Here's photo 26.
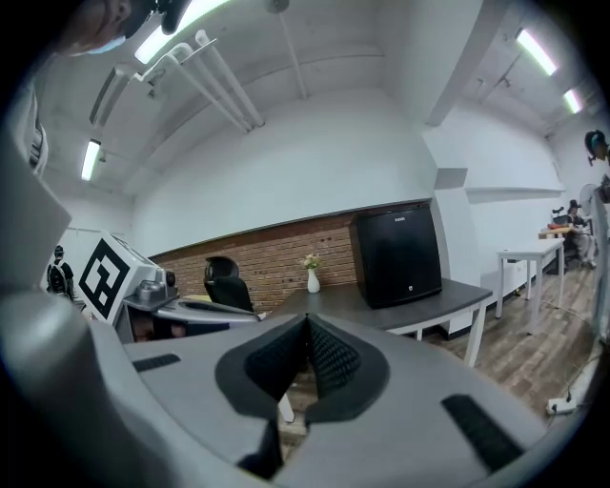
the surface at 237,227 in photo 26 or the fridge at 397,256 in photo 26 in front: the fridge at 397,256 in photo 26
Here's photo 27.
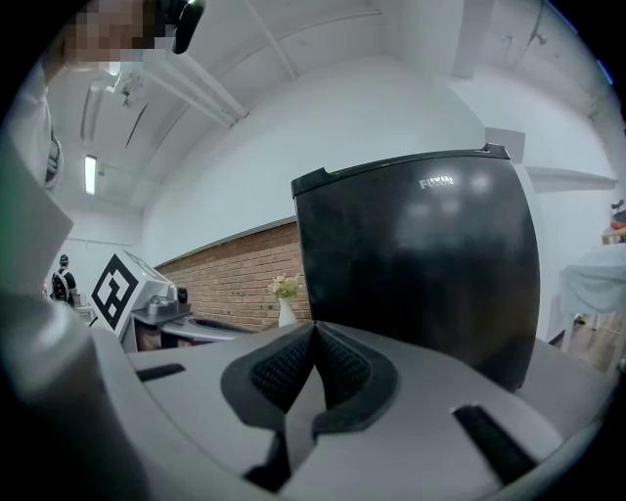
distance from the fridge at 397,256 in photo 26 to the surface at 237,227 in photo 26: 1.5 metres
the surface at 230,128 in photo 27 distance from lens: 1.3 metres
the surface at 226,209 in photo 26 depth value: 1.6 metres
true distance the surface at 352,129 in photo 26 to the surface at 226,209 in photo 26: 1.7 metres
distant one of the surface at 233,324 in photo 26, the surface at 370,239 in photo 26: the surface at 370,239 in photo 26
